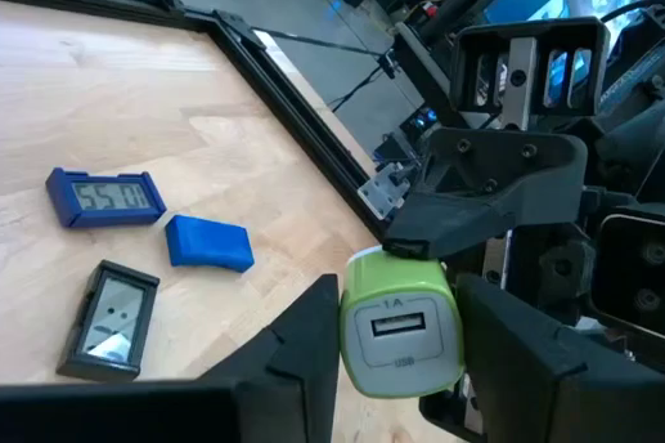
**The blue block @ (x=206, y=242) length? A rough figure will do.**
About 61 mm.

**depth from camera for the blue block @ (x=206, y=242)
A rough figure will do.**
I'd say 300 mm.

